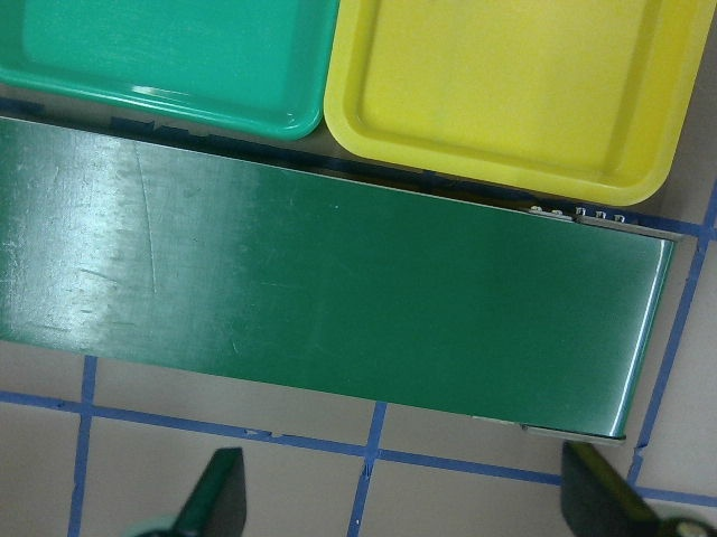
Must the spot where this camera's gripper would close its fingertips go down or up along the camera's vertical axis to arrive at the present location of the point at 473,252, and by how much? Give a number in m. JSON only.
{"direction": "up", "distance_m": 0.069}

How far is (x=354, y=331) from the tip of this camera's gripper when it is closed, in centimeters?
20.8

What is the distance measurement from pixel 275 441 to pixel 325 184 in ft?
0.78

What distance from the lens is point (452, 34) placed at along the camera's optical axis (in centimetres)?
39.3

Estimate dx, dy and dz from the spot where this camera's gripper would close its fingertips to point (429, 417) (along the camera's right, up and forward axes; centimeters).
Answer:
(4.5, -7.3, 28.9)

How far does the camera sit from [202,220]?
350 millimetres

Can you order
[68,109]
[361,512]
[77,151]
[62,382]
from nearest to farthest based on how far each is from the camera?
[77,151], [68,109], [62,382], [361,512]

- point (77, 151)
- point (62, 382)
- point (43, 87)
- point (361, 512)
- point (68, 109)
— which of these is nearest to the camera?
point (77, 151)

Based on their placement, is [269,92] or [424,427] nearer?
[269,92]

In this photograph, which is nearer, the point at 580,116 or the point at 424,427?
the point at 580,116

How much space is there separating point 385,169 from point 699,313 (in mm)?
295

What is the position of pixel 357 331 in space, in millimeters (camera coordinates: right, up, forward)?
(-5, -47, 367)

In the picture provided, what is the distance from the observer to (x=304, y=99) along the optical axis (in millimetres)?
388

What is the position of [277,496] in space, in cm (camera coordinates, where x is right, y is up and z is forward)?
(-7.8, -20.5, 45.8)

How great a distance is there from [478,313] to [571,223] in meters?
0.09

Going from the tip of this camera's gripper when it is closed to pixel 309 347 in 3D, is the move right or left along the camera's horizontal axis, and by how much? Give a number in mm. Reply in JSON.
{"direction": "left", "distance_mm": 50}

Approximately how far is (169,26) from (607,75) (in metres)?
0.34

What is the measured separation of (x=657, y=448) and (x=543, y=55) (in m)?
0.35

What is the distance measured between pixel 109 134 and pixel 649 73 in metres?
0.40

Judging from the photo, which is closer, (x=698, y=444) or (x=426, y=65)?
(x=426, y=65)

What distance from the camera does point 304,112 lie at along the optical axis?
384 mm

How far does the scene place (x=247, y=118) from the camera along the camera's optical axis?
38.0 cm

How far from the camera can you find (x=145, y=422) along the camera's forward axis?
44.2cm

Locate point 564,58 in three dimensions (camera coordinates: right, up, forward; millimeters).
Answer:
(153, 159, 399)

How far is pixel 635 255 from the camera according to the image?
0.36m

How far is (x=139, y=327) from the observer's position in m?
0.36

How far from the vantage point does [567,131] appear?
1.340ft
